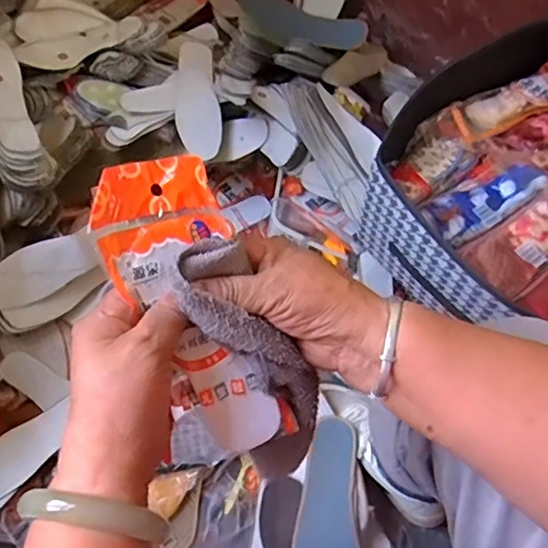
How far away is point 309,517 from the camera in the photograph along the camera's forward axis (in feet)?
2.424

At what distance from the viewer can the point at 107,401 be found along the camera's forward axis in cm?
28.4

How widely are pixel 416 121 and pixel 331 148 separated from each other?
0.137 m

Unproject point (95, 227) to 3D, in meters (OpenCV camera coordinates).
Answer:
(-0.098, -0.025, 0.311)

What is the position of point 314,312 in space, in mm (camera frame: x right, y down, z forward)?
(23, 22, 326)

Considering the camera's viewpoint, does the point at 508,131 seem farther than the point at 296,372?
Yes

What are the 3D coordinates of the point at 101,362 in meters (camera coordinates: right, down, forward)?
(-0.088, 0.045, 0.290)

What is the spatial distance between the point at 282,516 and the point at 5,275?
1.595 feet

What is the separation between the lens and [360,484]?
735mm

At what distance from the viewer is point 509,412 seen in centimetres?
30.8

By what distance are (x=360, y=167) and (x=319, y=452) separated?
41.9cm

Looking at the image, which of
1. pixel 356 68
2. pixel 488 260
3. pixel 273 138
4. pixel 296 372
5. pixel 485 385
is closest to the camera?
pixel 485 385

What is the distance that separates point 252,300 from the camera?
326mm

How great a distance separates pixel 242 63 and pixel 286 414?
0.736m

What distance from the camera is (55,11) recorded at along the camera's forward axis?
3.226 feet

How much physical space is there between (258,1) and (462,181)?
58.3cm

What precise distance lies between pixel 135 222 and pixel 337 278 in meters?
0.121

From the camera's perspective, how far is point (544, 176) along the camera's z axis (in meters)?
0.719

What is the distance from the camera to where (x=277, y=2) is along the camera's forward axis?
1.088 metres

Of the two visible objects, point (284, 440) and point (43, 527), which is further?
point (284, 440)

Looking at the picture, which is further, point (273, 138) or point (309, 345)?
point (273, 138)

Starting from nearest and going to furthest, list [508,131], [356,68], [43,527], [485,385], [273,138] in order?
[43,527] < [485,385] < [508,131] < [273,138] < [356,68]

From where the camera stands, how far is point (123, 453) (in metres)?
0.281
